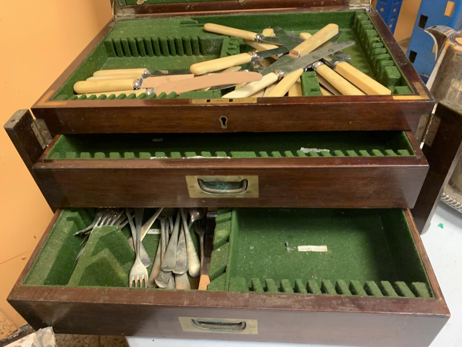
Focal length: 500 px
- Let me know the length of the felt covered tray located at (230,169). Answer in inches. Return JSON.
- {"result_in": 17.9}
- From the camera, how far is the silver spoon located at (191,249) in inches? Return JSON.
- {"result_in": 25.2}
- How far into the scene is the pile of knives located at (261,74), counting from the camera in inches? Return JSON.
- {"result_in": 24.7}
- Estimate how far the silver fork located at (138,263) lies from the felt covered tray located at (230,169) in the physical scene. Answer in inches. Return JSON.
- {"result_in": 7.3}
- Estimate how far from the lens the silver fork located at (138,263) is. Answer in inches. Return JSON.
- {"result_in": 24.8}
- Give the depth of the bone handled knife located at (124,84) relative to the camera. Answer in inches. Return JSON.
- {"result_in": 25.3}
